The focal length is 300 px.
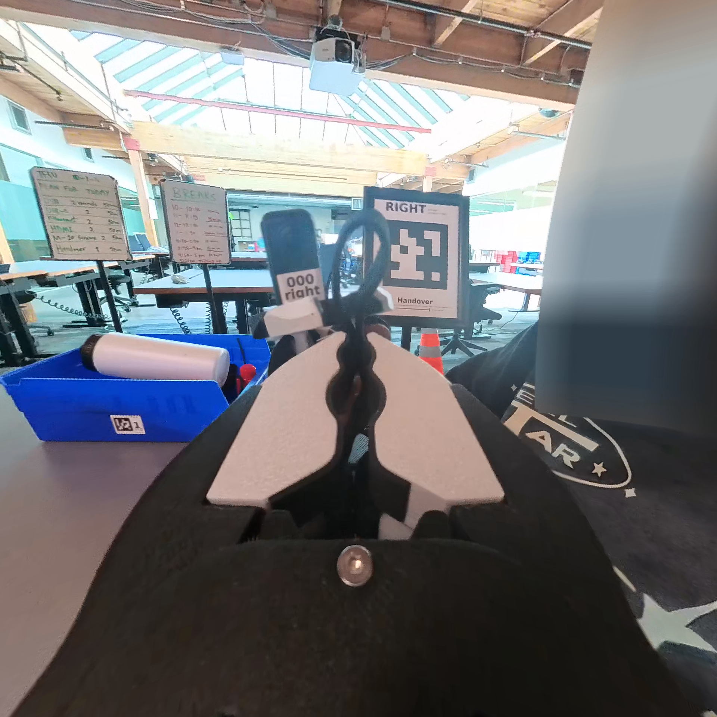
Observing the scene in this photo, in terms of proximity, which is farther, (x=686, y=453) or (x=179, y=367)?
(x=179, y=367)

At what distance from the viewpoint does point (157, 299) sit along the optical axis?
1.691 metres

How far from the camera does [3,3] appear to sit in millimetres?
2685

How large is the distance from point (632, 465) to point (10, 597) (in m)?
0.487

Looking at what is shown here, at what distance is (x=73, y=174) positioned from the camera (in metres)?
1.143

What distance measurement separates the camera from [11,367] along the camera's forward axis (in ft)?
8.012

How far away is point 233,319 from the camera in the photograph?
3.984 meters

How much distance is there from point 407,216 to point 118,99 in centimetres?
681.9

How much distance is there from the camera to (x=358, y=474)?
332 millimetres

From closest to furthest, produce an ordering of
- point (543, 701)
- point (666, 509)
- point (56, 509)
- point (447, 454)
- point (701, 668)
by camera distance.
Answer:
point (543, 701)
point (447, 454)
point (701, 668)
point (666, 509)
point (56, 509)

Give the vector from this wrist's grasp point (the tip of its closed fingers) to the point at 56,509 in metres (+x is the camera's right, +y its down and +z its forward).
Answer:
(-0.319, 0.170, 0.175)

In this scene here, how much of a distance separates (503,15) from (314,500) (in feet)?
17.459

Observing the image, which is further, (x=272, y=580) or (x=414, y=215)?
(x=414, y=215)

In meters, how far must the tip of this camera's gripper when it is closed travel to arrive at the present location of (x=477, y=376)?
0.299

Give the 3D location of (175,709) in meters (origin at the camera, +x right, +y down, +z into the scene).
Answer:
(-0.022, 0.043, 0.037)

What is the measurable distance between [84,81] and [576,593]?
708.6 cm

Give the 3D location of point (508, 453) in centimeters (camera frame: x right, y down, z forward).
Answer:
(3.6, 2.3, 7.3)

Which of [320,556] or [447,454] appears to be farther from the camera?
[447,454]

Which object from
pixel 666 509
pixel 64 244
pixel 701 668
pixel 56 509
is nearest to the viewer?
pixel 701 668

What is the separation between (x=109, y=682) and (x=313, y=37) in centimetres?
427.3

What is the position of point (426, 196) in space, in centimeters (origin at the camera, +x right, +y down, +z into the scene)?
(15.5, -36.9, 68.5)

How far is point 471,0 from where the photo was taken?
2840 millimetres

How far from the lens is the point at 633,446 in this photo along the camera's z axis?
220mm

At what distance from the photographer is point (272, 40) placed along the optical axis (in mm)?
3146

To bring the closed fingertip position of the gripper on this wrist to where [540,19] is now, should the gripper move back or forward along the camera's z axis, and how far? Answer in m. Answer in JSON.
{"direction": "forward", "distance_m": 3.258}

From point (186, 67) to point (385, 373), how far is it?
6.649 metres

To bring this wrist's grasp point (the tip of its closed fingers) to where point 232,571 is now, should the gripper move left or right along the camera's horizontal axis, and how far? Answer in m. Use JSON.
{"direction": "left", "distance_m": 0.020}
